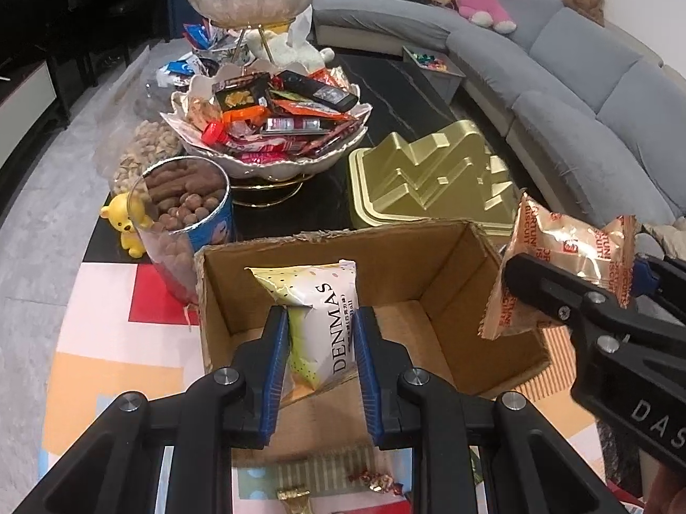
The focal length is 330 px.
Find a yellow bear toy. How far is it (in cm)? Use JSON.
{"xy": [114, 212], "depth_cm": 32.5}
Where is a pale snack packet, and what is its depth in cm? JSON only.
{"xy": [319, 295], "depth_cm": 11.4}
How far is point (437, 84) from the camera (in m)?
1.45
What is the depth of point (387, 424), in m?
0.07
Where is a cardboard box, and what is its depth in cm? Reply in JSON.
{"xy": [425, 276], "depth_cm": 32.1}
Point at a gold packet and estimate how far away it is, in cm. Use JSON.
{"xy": [293, 500], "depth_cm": 22.4}
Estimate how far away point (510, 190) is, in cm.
32.3
